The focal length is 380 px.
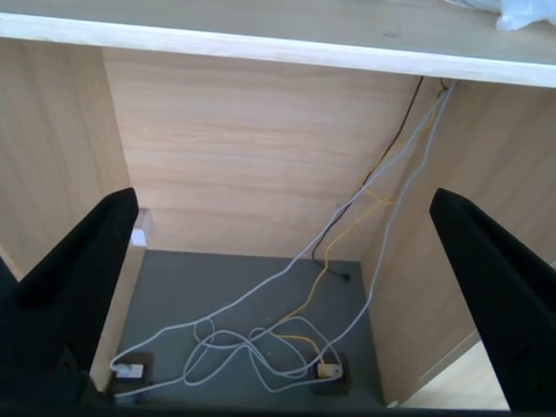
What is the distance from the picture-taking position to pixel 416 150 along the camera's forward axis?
101.8 centimetres

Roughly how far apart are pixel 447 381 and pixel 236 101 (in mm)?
805

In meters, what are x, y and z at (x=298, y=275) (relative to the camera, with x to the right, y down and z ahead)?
(0.070, 0.228, 1.335)

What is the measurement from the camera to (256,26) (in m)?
0.294

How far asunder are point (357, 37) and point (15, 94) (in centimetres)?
50.6

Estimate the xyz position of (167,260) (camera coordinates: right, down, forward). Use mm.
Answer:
(-376, 178, 1323)

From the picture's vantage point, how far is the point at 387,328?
1.141m

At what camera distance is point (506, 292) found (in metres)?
0.090

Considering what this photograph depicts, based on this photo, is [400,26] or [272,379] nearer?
[400,26]

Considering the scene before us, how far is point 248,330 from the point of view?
3.927 feet

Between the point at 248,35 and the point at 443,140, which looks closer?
the point at 248,35

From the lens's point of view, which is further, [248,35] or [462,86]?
[462,86]

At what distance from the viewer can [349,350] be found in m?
1.199

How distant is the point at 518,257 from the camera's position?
93mm

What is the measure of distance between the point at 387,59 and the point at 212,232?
106.7cm

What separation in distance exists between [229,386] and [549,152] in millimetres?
932

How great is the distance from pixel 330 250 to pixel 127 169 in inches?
27.72

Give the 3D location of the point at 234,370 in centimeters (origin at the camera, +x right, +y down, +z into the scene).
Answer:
(-12.4, 46.8, 112.2)

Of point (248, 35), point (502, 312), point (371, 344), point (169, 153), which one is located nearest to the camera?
point (502, 312)

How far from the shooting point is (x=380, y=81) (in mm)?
902

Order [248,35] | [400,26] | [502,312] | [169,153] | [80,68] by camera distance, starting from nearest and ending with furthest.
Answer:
[502,312] < [248,35] < [400,26] < [80,68] < [169,153]

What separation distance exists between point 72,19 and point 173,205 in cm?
95.7

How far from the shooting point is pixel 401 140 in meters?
1.003
